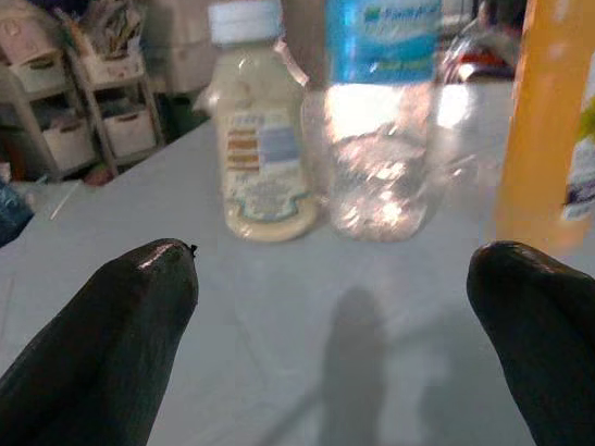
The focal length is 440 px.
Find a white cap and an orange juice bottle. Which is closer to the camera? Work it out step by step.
White cap: at (243, 20), depth: about 23.0 cm
Orange juice bottle: at (585, 25), depth: about 20.0 cm
Compare the depths: 20.0 < 23.0
Closer: orange juice bottle
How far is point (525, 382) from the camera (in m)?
0.081
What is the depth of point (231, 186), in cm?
27.3
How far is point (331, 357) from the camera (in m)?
0.198
